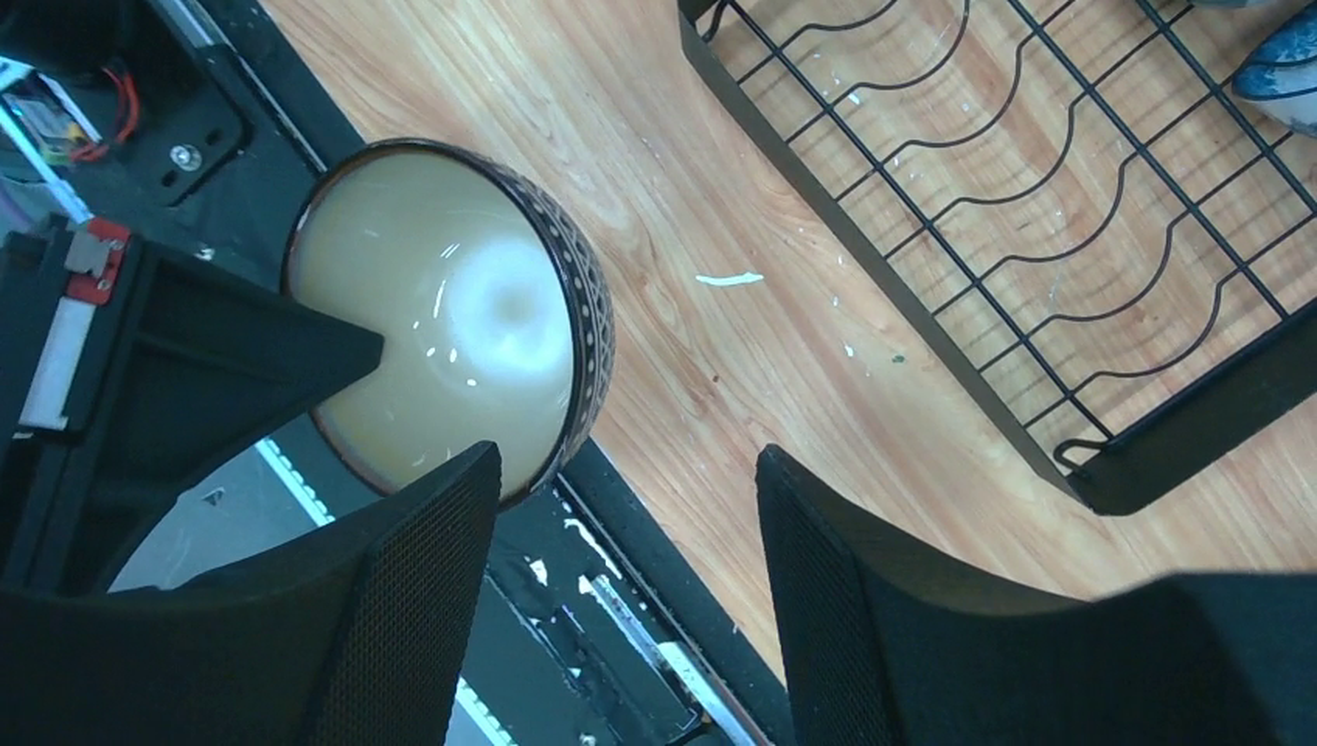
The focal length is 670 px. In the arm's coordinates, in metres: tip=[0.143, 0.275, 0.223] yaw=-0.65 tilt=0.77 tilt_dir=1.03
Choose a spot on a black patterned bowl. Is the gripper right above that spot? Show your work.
Black patterned bowl: pixel (441, 255)
Going straight down, the gripper lands at: (684, 368)
Gap right in the picture ≈ -0.075 m
Gap up in the picture ≈ 0.050 m
Picture right, in the arm's axes = (cos(yaw), sin(yaw)) = (cos(-0.65), sin(-0.65)) = (0.796, -0.605)
Picture up, in the arm's axes = (-sin(yaw), cos(yaw)) = (0.605, 0.796)
Move = gap right · picture right + gap up · picture up = -0.075 · (0.796, -0.605) + 0.050 · (0.605, 0.796) = (-0.029, 0.085) m
New position = tip + move = (0.143, 0.275) + (-0.029, 0.085) = (0.114, 0.360) m
Distance to move = √((-0.029)² + 0.085²) = 0.090 m
Lined up (within 0.02 m)? 0.090 ≥ 0.02, so no
